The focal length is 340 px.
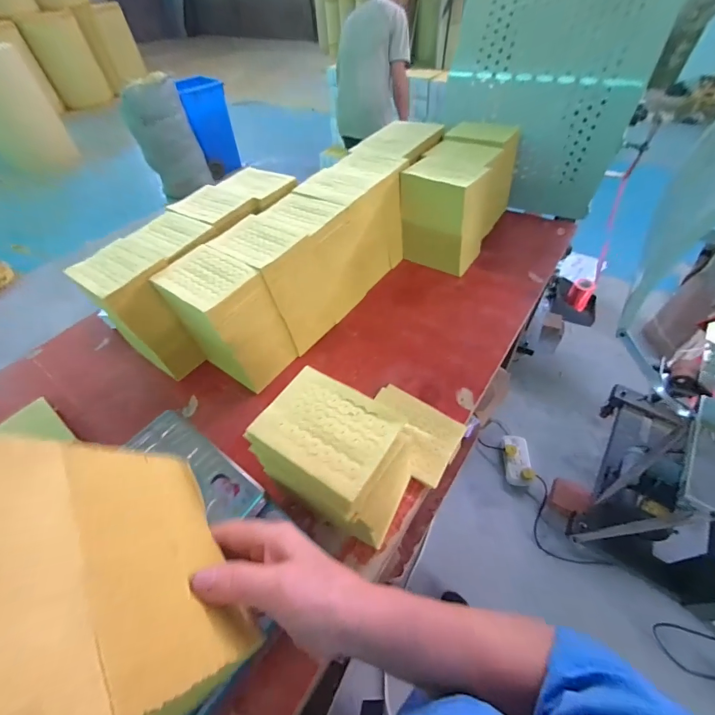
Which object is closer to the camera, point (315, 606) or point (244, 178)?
point (315, 606)

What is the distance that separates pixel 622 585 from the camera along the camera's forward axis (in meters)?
1.114

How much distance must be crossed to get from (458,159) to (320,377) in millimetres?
647

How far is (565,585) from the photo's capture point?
1170 millimetres

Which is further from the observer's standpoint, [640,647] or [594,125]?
[640,647]

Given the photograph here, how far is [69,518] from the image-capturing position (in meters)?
0.203

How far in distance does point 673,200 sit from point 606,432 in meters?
1.030

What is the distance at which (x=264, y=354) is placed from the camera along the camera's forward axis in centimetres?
64.8

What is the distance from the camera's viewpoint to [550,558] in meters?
1.212

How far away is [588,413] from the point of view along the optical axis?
1505 millimetres

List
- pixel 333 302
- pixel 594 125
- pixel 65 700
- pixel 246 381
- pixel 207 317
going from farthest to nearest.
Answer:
pixel 594 125 > pixel 333 302 > pixel 246 381 > pixel 207 317 > pixel 65 700

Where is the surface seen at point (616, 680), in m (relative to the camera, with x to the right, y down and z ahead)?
(0.181, 0.226, 0.238)

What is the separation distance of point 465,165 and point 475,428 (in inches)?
29.27

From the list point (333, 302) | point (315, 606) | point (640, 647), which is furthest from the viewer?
point (640, 647)

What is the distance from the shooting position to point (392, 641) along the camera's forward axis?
243 millimetres

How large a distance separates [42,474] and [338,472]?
0.246 m

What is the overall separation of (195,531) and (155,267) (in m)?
0.485

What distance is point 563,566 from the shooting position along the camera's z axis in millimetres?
1193

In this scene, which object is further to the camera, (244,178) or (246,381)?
(244,178)

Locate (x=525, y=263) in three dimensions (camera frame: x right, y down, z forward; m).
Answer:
(0.417, -0.232, 0.845)

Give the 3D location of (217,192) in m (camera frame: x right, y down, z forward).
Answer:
(-0.310, -0.366, 0.756)

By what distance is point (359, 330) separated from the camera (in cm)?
73.5

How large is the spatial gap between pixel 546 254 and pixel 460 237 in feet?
0.815
